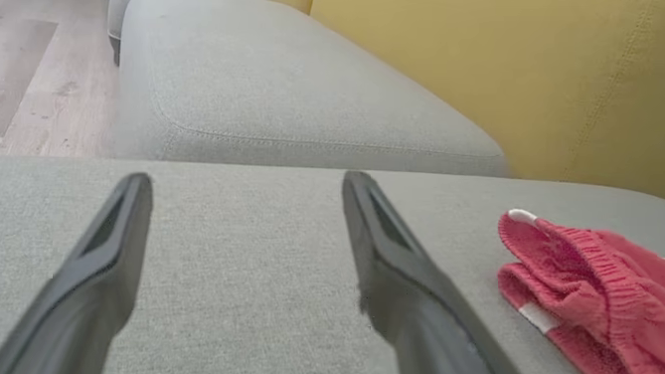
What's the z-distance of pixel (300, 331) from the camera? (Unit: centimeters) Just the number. 26.6
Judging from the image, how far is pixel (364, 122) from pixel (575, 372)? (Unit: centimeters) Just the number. 43.7
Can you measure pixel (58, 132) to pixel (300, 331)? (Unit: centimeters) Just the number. 107.9
